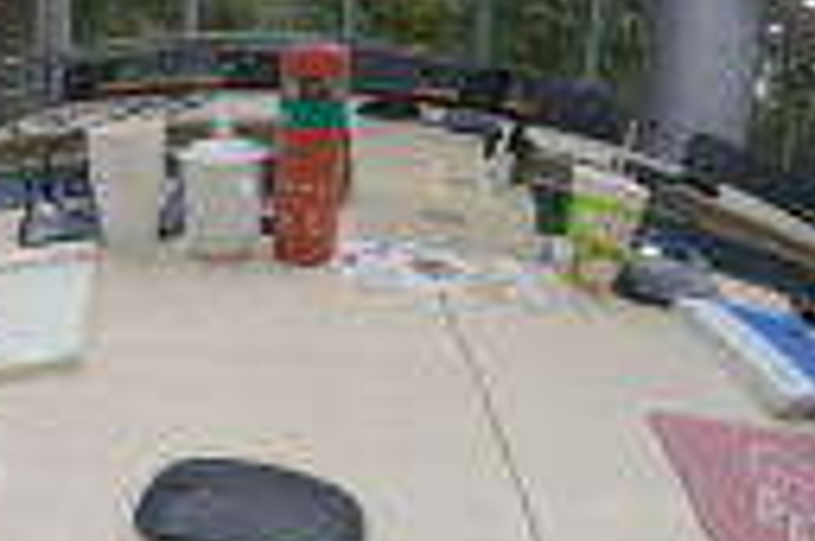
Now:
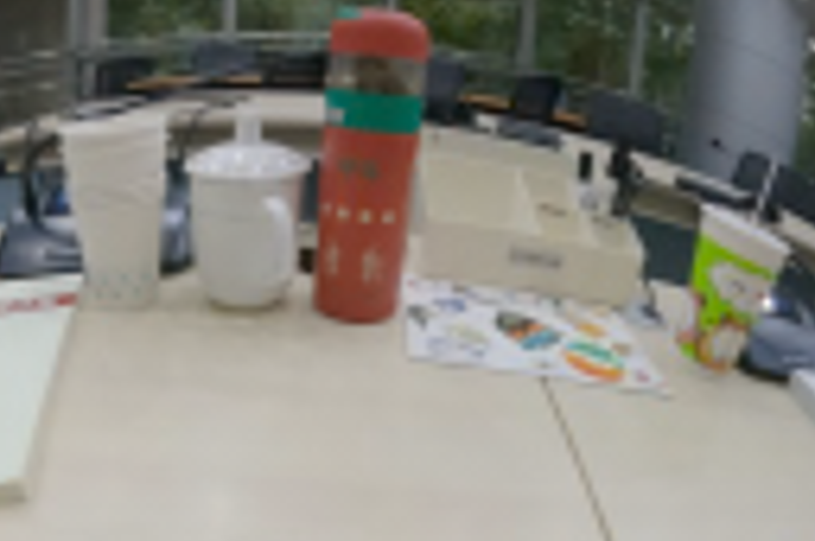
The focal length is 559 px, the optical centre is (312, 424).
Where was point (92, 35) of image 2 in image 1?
[58, 40]
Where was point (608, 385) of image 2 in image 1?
[495, 302]
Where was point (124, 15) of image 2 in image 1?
[86, 18]
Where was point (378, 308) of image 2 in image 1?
[319, 254]
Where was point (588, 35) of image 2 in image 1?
[548, 25]
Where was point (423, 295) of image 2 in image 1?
[355, 246]
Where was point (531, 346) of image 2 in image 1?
[436, 278]
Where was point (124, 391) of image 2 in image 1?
[140, 309]
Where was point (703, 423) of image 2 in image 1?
[574, 326]
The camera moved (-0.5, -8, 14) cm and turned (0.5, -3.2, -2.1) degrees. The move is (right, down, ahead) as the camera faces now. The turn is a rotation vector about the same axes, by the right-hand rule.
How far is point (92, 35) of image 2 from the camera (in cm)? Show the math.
In image 1: (58, 40)
Lens distortion: too large to triangulate
Estimated depth ≈ 371.0 cm
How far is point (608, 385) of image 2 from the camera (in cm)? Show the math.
In image 1: (495, 302)
Lens distortion: too large to triangulate
Estimated depth ≈ 36.1 cm
